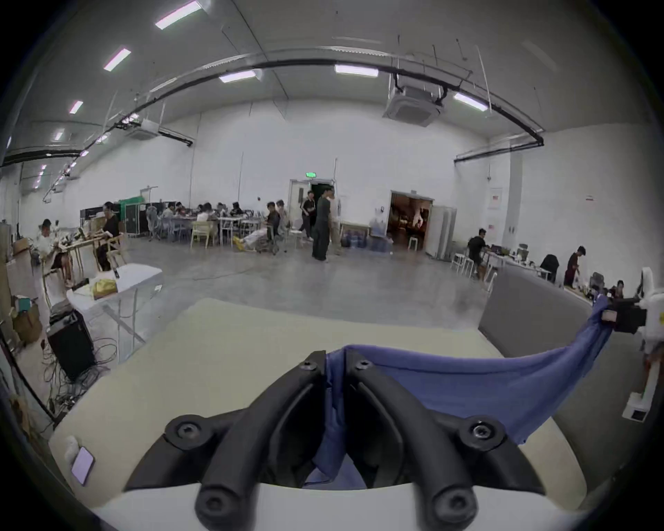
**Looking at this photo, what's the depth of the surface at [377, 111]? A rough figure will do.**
218 inches

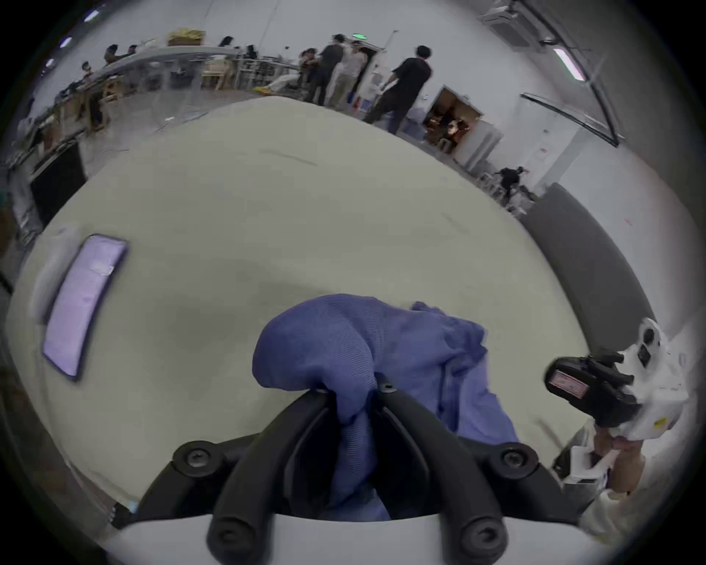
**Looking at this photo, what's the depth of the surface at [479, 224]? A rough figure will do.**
25 inches

